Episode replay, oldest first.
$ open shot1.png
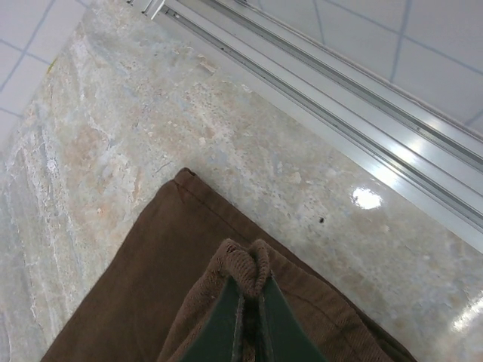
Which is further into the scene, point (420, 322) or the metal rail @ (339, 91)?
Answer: metal rail @ (339, 91)
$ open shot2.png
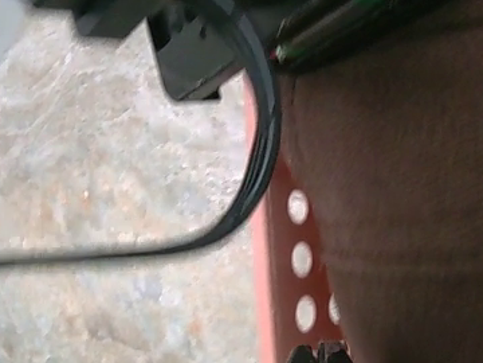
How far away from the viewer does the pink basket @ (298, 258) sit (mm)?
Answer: 148
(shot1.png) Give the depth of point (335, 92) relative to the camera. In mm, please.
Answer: 250
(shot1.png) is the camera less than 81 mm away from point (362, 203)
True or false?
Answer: False.
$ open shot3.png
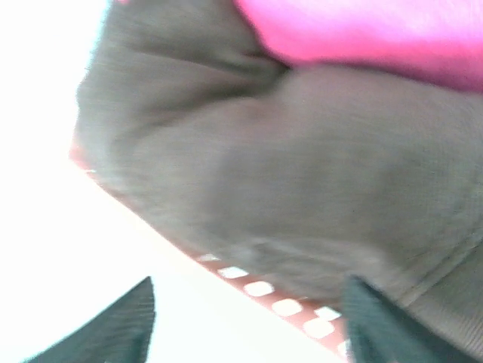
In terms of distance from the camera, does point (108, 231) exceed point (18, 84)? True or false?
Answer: False.
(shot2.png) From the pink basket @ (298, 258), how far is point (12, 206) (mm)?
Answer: 299
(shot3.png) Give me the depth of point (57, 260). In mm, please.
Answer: 327
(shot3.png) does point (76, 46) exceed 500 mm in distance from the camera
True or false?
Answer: False.
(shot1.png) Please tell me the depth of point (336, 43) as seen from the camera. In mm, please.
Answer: 252
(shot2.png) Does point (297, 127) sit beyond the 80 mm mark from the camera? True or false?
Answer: True.
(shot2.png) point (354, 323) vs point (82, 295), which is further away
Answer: point (82, 295)
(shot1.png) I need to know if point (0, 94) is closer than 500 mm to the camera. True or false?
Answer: True.
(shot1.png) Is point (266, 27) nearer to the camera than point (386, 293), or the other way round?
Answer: point (386, 293)
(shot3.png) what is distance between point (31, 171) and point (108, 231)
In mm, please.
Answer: 154
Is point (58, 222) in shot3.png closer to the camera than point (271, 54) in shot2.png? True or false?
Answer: False.
